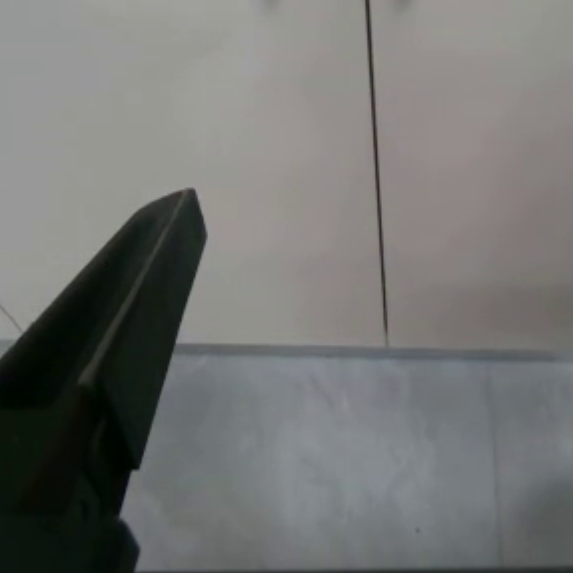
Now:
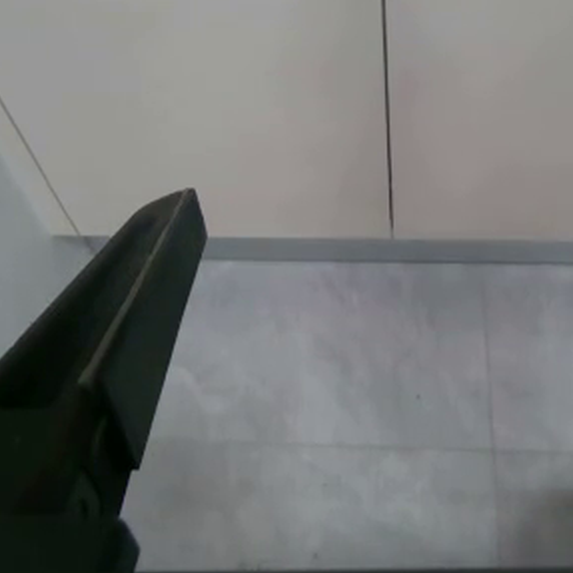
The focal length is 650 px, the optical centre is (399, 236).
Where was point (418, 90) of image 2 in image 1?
[416, 206]
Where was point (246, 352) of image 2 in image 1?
[221, 471]
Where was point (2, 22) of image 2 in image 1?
out of view
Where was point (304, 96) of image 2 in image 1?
[279, 212]
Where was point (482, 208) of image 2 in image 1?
[490, 321]
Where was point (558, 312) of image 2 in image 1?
out of view
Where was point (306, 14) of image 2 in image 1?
[278, 128]
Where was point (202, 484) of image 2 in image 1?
out of view
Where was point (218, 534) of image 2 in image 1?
out of view
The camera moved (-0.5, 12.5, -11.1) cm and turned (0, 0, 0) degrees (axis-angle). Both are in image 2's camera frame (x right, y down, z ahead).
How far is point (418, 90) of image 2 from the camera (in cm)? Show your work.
In image 1: (416, 206)
Lens distortion: small
With the camera's turn undone = (416, 206) rotated by (0, 0, 0) degrees = (416, 206)
Parallax in y = 206 - 90 = 116 px
Pixels from centre = 206 - 236 = -30 px
Depth = (focal length · move down - pixels from centre · move ahead) / parallax = (650 · 12.5 - (-30) · (-11.1)) / 116 = (8125 - 333) / 116 = 7792 / 116 = 67.2 cm
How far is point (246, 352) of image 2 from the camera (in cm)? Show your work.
In image 1: (221, 471)
Lens distortion: small
With the camera's turn undone = (221, 471) rotated by (0, 0, 0) degrees = (221, 471)
Parallax in y = 471 - 352 = 119 px
Pixels from centre = 471 - 236 = 235 px
Depth = (focal length · move down - pixels from centre · move ahead) / parallax = (650 · 12.5 - 235 · (-11.1)) / 119 = (8125 - (-2608.5)) / 119 = 10733.5 / 119 = 90.2 cm
